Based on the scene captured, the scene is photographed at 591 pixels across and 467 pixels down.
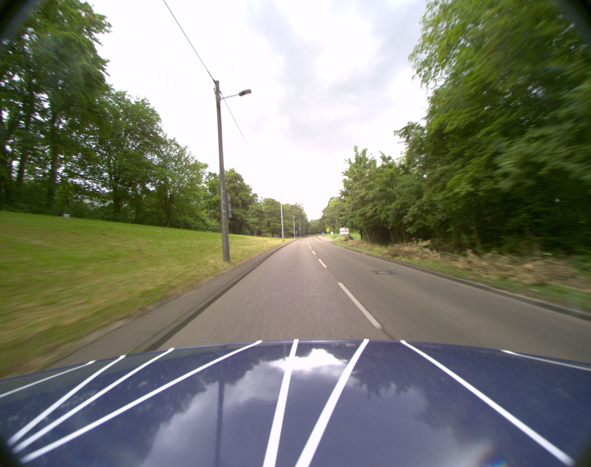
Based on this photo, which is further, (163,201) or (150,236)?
(163,201)

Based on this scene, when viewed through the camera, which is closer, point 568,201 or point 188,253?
point 568,201

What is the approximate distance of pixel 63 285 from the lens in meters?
4.91

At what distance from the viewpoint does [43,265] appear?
558 cm

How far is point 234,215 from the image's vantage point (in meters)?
55.3

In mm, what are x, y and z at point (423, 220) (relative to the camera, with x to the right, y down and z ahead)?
(7540, -901, 12373)

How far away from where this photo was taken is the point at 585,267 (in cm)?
555

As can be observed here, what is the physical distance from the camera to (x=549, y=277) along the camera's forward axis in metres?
4.57

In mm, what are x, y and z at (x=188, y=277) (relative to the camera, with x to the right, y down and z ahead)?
(-3780, 1446, 7279)

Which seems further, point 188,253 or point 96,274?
point 188,253

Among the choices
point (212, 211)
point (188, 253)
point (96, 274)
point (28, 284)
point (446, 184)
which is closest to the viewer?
point (28, 284)

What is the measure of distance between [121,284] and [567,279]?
428 inches

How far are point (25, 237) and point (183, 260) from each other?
489 centimetres

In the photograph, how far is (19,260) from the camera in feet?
18.1

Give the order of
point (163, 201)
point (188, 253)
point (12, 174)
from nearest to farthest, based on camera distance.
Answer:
point (188, 253), point (12, 174), point (163, 201)

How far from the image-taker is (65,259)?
249 inches

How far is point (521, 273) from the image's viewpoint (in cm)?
515

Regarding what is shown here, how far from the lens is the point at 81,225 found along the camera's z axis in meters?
10.7

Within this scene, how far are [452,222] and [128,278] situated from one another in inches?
565

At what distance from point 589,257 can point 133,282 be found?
40.3ft

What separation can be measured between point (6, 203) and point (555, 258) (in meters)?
30.1

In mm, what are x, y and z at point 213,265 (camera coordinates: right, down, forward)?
(-3848, 1363, 9587)

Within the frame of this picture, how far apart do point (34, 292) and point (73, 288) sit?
0.60m
